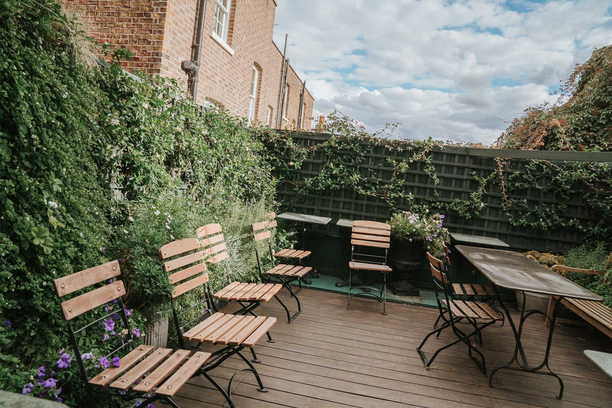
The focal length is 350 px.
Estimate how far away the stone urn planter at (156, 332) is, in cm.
277.7
